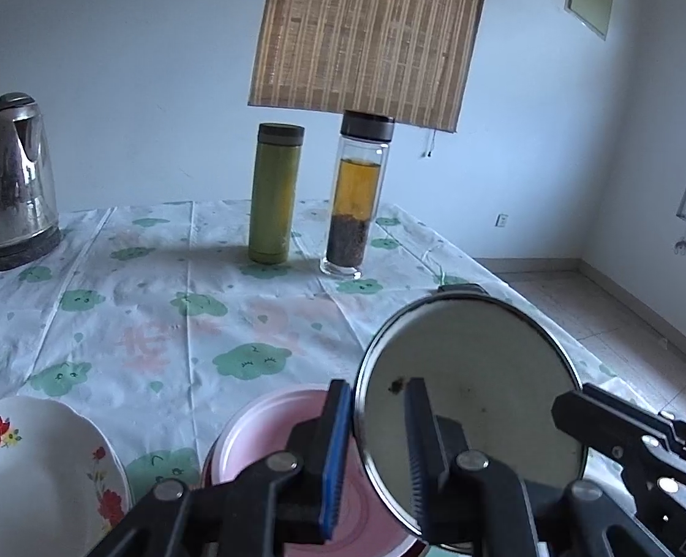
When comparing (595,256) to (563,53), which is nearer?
(563,53)

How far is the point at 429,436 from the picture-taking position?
8.6 centimetres

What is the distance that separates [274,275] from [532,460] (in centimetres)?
39.8

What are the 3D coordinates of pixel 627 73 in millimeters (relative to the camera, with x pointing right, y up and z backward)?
(2334, 1796, -2123)

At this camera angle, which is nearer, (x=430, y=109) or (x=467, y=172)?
(x=430, y=109)

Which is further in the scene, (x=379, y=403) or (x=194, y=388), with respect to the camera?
(x=194, y=388)

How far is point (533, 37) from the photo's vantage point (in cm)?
180.4

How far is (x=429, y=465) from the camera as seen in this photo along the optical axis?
0.076 metres

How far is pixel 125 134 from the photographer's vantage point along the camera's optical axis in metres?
1.418

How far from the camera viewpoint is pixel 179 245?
51.7cm

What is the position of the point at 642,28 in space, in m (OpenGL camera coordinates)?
(2.550, 2.297, -1.926)

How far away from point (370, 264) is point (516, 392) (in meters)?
0.410

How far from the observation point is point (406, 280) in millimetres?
522

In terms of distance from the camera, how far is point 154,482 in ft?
0.669

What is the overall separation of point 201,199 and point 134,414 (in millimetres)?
1623

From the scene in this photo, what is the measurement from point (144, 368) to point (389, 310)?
0.279 m

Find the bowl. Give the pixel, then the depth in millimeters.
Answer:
[475,416], 151 millimeters

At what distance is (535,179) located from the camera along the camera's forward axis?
235.7 centimetres

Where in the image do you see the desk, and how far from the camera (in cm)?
(157, 306), 37.8 cm
